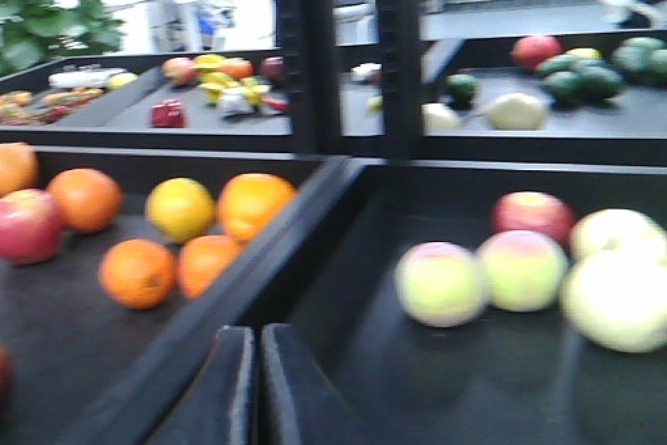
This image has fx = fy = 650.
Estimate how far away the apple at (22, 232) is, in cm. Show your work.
Actual size: about 9.7 cm
Edge pixels: (14, 191), (29, 264)
Size in the image = sqrt((29 - 14)^2 + (264 - 191)^2) = 75 px
Depth = focal length * actual size / size in the image = 650 * 9.7 / 75 = 84.1 cm
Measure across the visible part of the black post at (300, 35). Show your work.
Actual size: about 7.9 cm
Edge pixels: (277, 37), (333, 33)
Size in the image = sqrt((333 - 277)^2 + (37 - 33)^2) = 56 px
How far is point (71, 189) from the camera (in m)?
0.871
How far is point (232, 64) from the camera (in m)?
1.619
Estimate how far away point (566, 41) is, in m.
1.400
